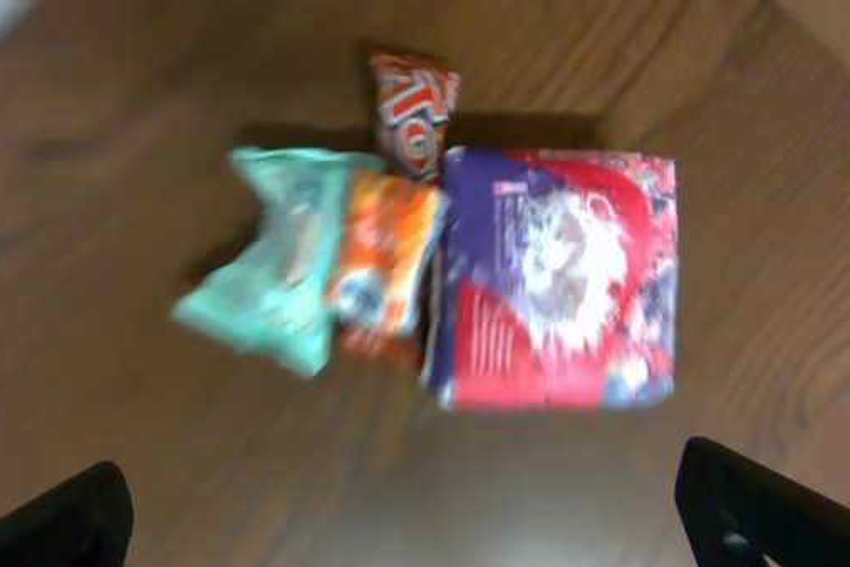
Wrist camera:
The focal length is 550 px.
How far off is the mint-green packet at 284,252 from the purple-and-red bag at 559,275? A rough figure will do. approx. 0.14 m
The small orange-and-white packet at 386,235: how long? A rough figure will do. approx. 0.07 m
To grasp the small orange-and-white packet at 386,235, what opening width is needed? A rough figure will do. approx. 0.04 m
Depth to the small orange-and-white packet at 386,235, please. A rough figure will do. approx. 0.26 m
